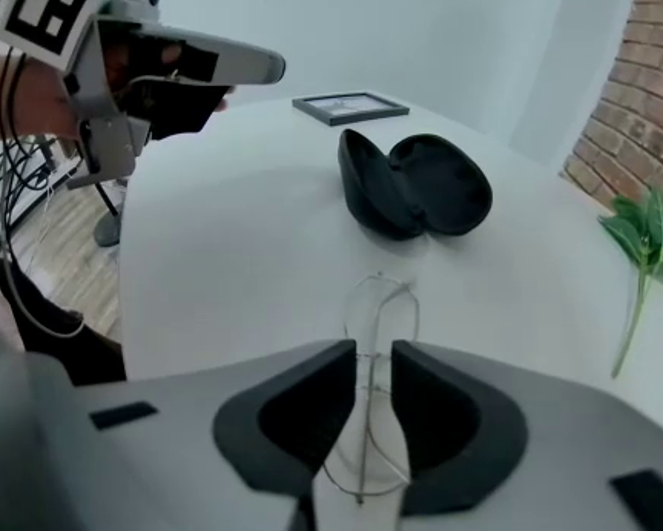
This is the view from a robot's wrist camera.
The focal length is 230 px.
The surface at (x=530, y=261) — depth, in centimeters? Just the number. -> 16.5
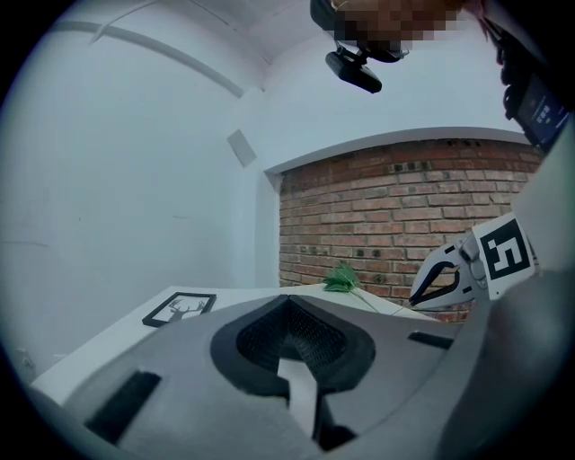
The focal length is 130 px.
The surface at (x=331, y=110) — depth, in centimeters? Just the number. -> 57.7
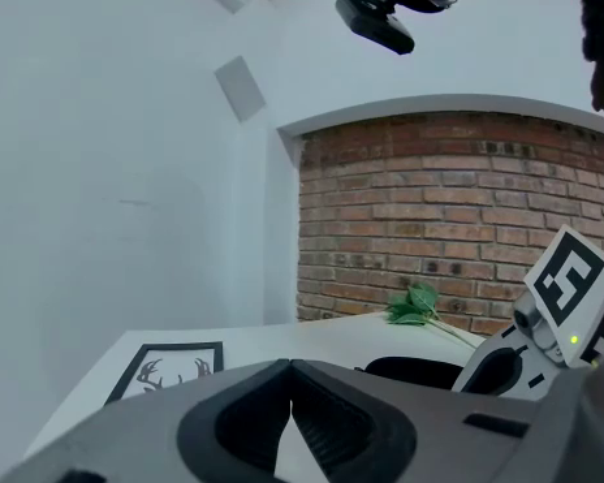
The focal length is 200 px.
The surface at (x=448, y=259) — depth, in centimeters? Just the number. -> 55.9
